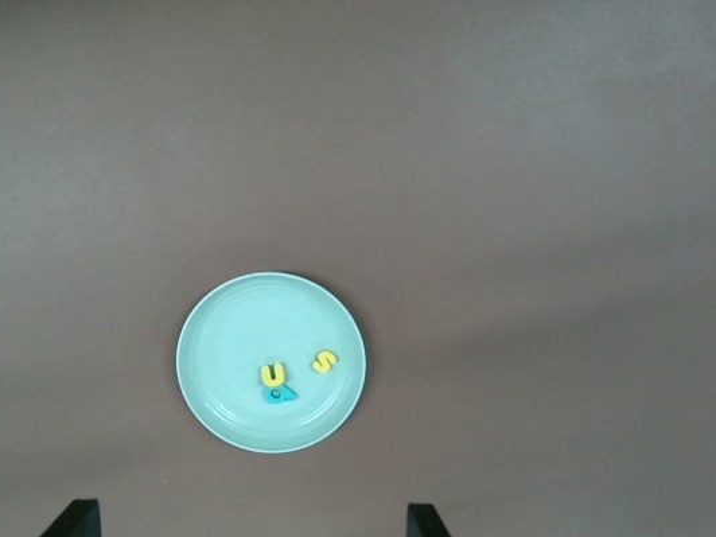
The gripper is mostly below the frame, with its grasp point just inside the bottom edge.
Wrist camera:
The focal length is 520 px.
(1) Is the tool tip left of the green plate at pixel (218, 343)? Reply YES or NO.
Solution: NO
